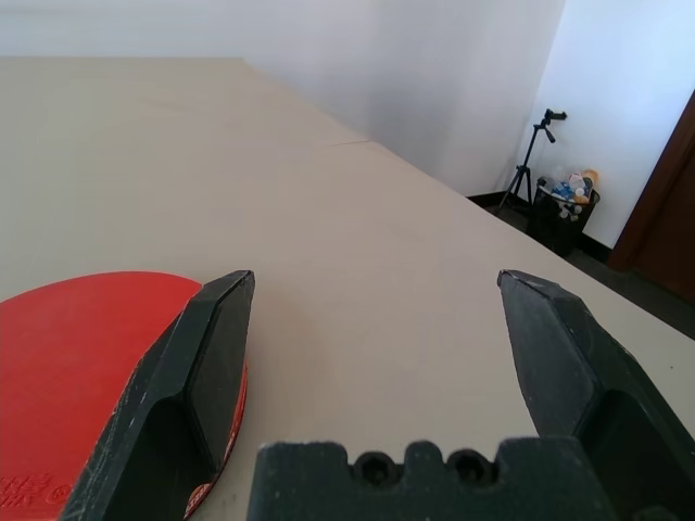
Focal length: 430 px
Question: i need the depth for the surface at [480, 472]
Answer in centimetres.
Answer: 6.1

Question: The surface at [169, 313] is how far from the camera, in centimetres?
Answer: 22.8

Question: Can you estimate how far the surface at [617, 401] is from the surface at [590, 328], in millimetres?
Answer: 18

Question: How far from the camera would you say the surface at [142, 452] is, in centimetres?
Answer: 6.9

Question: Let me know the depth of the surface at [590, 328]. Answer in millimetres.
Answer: 88

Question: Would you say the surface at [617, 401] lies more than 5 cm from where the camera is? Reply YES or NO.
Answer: YES.

